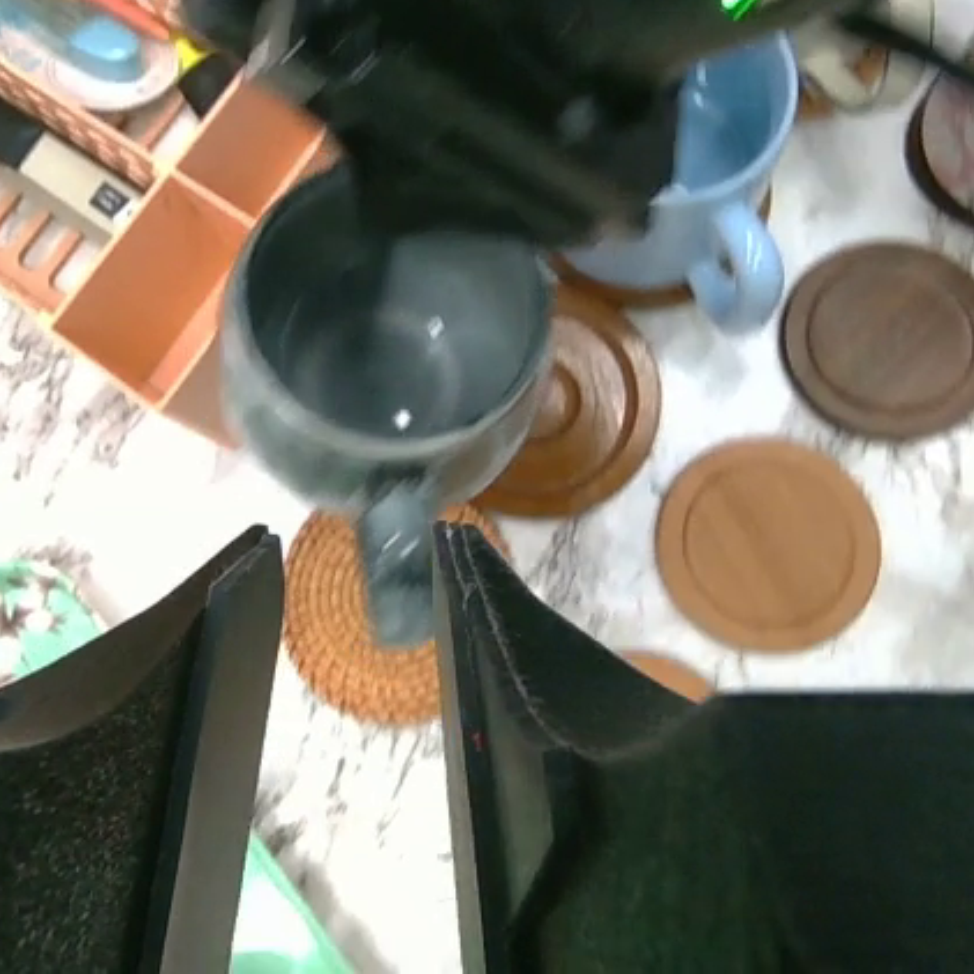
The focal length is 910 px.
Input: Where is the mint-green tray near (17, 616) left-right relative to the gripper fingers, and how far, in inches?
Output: Maybe 6.9 in left.
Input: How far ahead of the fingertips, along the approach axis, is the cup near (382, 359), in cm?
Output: Close to 11.7 cm.
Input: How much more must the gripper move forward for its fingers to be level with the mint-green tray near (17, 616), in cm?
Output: I'd say 12.9 cm.
